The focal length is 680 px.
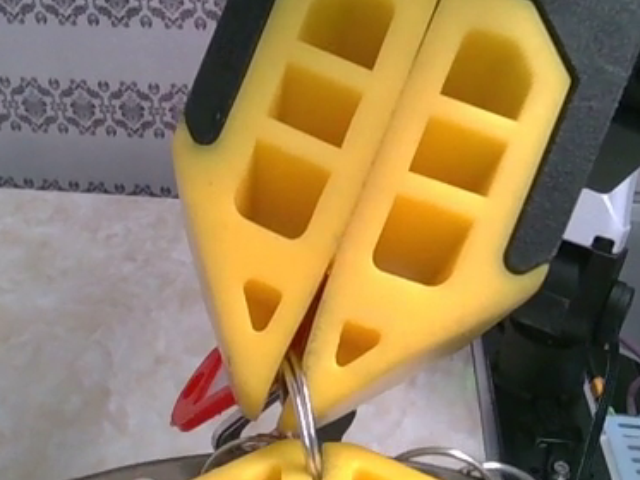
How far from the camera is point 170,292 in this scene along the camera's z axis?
62.3cm

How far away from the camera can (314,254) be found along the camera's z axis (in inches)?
3.46

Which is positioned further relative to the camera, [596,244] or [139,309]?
[139,309]

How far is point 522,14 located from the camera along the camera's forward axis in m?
0.089

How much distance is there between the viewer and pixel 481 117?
87 millimetres

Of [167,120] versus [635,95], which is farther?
[167,120]

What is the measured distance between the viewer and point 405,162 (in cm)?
8.7

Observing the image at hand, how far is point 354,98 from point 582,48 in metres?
0.031

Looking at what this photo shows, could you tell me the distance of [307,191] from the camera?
9.2 centimetres

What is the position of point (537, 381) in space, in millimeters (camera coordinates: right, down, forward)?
(157, 102, 487)

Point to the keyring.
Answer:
(309, 427)

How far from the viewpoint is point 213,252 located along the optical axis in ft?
0.288

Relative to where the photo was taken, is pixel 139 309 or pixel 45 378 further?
pixel 139 309

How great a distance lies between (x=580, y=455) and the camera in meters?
0.464

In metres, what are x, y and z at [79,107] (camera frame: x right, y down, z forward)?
(-0.282, -0.156, 0.787)

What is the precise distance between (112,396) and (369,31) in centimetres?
47.8

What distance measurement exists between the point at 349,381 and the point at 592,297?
0.382 meters

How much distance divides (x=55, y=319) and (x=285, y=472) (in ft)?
1.825
